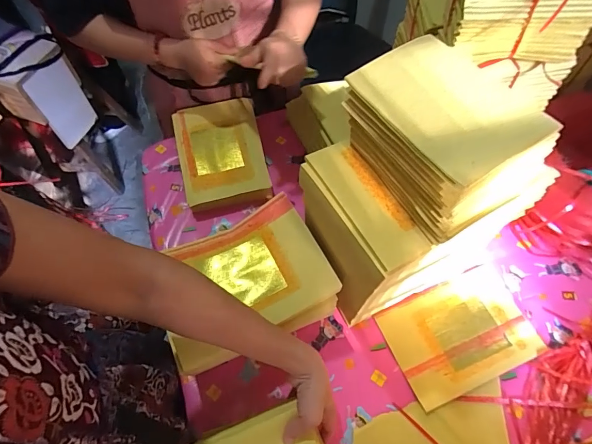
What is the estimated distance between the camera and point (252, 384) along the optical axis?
0.585 metres

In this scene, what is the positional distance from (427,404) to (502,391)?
0.123 metres

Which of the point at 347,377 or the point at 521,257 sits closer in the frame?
the point at 347,377

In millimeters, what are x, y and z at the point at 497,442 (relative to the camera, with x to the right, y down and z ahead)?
(288, 316, 543)

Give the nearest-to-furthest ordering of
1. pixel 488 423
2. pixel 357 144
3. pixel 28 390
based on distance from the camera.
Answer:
pixel 28 390, pixel 357 144, pixel 488 423

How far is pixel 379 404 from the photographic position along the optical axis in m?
0.574

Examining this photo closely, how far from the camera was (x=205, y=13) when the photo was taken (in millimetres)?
655

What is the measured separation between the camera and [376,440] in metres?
0.552

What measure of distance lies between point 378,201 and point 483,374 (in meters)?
0.375

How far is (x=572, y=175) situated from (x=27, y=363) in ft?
2.370

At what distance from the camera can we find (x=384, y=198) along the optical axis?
1.359 feet

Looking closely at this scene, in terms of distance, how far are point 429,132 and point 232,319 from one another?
26.5 centimetres

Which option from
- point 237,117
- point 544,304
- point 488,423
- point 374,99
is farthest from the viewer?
point 237,117

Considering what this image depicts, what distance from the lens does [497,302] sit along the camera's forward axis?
2.094 ft

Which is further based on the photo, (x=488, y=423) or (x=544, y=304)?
(x=544, y=304)

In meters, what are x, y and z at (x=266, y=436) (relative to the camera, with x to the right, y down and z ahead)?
(-0.039, 0.273, 0.475)

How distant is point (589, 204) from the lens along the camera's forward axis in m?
0.602

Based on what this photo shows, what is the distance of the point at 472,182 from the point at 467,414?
0.428 m

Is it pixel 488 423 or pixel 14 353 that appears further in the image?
pixel 488 423

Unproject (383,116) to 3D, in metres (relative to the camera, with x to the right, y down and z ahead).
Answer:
(0.080, -0.097, 0.340)

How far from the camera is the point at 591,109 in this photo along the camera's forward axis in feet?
2.191

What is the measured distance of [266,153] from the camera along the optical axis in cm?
79.5

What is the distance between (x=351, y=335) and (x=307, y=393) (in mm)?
186
